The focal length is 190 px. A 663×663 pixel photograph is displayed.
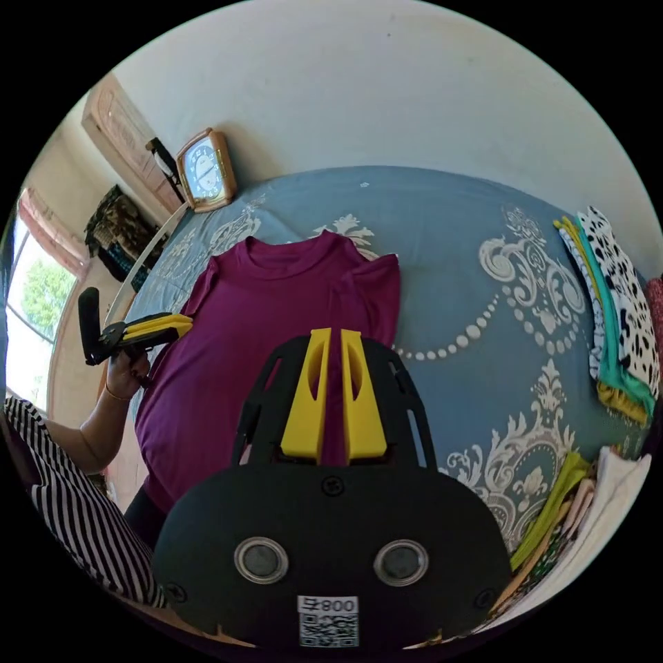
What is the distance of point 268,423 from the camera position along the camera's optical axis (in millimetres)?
67

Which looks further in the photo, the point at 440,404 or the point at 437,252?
the point at 437,252

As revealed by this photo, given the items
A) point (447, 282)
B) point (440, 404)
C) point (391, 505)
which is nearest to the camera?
point (391, 505)

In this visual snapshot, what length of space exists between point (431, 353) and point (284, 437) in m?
0.208

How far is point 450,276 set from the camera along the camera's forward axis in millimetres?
244

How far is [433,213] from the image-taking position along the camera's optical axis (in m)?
0.295

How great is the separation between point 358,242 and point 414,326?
0.175 meters

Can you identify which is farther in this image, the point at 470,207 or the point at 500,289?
the point at 470,207

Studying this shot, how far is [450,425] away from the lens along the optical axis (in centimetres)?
18.1

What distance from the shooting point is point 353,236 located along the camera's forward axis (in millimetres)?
315

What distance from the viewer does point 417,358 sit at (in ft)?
0.718

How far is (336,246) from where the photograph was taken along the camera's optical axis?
0.299 metres

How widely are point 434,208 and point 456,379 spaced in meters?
0.321

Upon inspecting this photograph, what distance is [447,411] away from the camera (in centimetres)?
18.8

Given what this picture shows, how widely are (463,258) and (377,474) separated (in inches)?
12.80

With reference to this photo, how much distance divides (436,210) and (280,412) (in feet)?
1.388

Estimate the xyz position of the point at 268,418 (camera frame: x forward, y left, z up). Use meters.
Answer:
(0.068, 0.023, -0.031)

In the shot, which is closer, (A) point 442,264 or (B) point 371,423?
(B) point 371,423

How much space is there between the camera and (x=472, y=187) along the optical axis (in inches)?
11.81

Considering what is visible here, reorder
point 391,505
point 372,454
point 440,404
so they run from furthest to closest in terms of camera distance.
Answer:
point 440,404 > point 372,454 > point 391,505

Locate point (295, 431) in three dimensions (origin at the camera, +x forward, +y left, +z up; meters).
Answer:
(0.065, 0.012, -0.034)

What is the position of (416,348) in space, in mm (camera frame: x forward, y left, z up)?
(223, -106, -13)

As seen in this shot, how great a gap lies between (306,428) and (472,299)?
27.5cm
